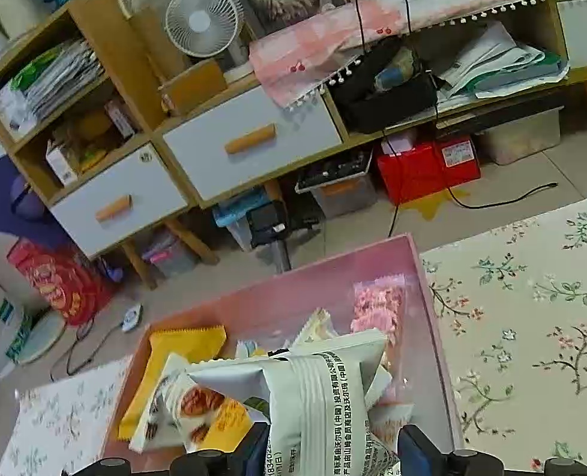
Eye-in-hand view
Let me know the depth of point (x=196, y=258).
[a] 50 inches
[b] 31 inches
[c] 133 inches
[d] 82 inches

[a]

Which would the camera see as farther away: the white packet @ (x=329, y=432) or point (x=56, y=238)?
[a] the white packet @ (x=329, y=432)
[b] point (x=56, y=238)

[b]

Is point (x=388, y=15) more than 80 inches from where the picture was taken?
[a] Yes
[b] No

[b]

